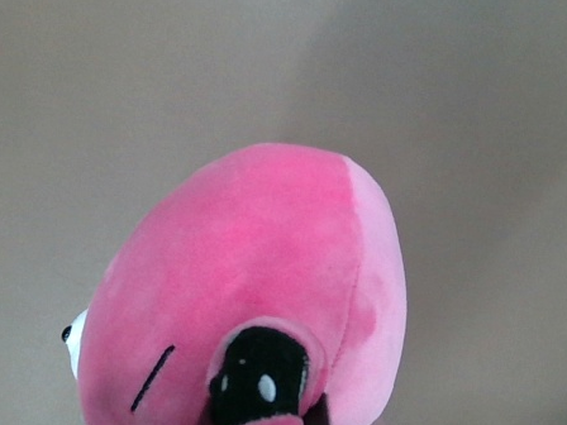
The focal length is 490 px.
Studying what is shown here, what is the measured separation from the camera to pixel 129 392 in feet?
0.514

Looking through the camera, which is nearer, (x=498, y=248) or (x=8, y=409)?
(x=498, y=248)

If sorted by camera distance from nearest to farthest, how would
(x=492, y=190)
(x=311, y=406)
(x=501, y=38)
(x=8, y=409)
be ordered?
(x=311, y=406) → (x=501, y=38) → (x=492, y=190) → (x=8, y=409)

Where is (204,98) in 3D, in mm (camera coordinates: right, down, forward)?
(-75, -109, 479)

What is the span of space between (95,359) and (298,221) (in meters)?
0.084

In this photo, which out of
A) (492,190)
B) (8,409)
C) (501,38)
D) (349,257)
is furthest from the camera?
(8,409)

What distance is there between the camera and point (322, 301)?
0.157 metres

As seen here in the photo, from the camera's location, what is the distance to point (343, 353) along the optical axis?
15.6 centimetres

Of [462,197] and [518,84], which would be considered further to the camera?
[462,197]

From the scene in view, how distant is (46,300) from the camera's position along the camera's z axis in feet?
1.783

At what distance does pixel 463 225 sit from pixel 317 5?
265mm

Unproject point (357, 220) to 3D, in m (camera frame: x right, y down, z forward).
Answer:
(0.026, 0.003, 0.172)

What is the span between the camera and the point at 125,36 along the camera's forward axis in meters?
0.464

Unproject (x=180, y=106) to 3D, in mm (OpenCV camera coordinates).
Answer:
(-99, -101, 482)

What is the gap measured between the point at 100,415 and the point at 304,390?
0.239 ft

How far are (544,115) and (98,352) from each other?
1.546 ft

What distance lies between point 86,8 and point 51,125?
11.6 centimetres

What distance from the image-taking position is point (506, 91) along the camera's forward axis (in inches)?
18.64

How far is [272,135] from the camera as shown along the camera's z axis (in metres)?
0.489

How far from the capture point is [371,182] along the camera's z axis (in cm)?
19.4

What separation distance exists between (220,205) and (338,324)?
0.199 ft

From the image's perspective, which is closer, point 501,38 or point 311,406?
point 311,406

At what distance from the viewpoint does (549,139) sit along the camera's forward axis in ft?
1.595
